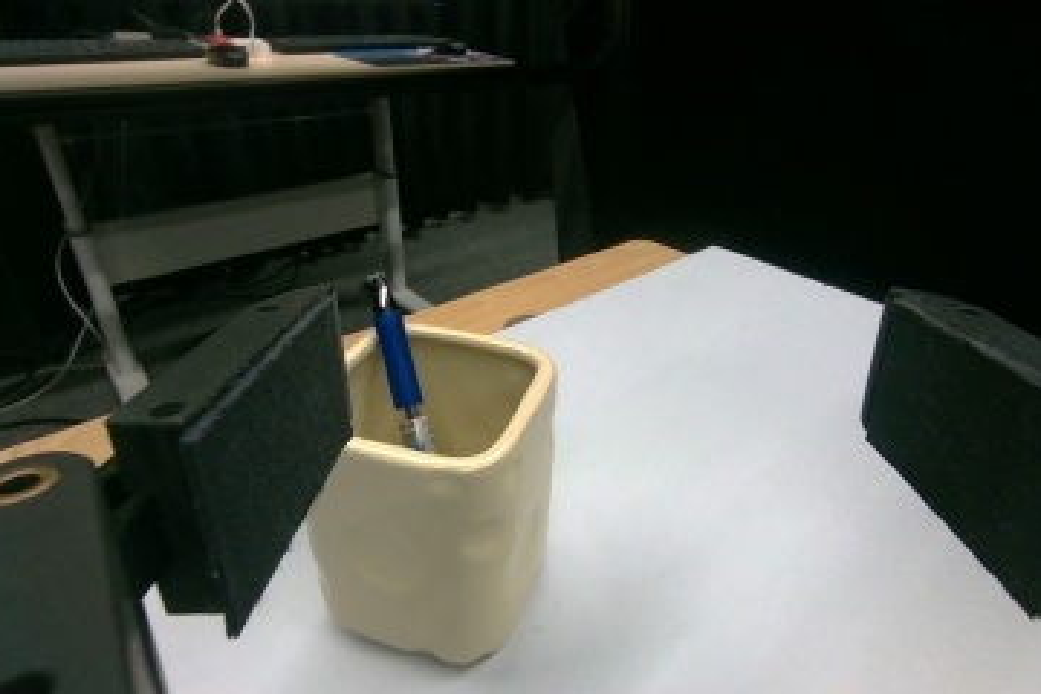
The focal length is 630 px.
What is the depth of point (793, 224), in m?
1.060
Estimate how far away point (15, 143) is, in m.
1.406
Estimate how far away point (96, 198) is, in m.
1.608
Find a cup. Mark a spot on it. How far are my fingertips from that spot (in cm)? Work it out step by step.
Where the fingertips would meet: at (589, 320), depth: about 10.8 cm
Cup: at (426, 521), depth: about 20.4 cm
Forward = object depth - fingertip depth = 20.4 - 10.8 = 9.6 cm
Right of the fingertips: about -4.9 cm
Down from the fingertips: about 6.1 cm
Distance = sqrt(forward^2 + right^2 + down^2) = sqrt(9.6^2 + (-4.9)^2 + 6.1^2) = 12.4 cm
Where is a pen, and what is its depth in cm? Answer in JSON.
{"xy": [388, 322], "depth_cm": 24.0}
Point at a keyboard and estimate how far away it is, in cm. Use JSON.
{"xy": [21, 50], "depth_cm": 108.3}
